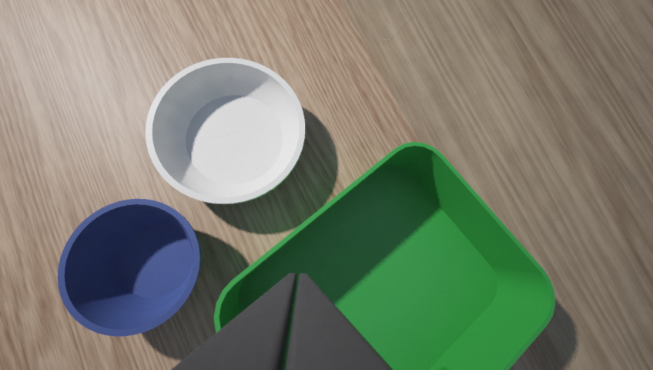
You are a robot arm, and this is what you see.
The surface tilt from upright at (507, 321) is 0°.
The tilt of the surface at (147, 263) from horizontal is 0°.
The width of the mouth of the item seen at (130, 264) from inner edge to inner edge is 7 cm.
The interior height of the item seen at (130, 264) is 3 cm.
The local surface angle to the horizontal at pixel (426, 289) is 0°.
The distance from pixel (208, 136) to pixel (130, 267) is 11 cm.
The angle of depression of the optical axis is 78°.
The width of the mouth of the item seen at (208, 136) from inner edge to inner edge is 10 cm.
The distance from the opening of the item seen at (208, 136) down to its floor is 2 cm.
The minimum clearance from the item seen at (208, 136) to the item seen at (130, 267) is 1 cm.
